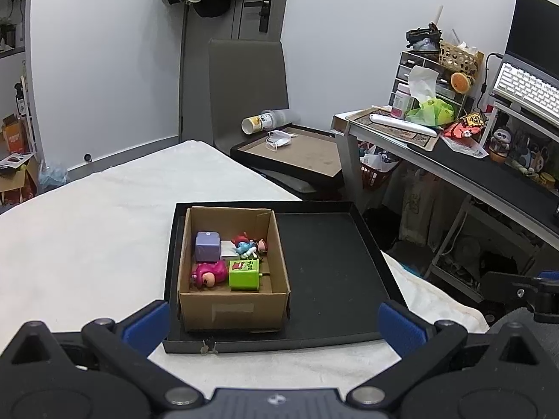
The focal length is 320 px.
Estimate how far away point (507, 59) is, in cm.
63.7
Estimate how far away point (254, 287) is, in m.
0.52
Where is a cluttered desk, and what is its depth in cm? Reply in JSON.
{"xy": [492, 173], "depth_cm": 59.3}
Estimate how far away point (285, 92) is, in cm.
130.8
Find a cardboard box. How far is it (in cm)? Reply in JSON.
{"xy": [232, 314], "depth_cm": 43.6}
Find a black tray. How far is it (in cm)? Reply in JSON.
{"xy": [334, 275], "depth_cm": 60.9}
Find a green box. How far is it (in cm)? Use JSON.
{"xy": [243, 274], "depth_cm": 51.4}
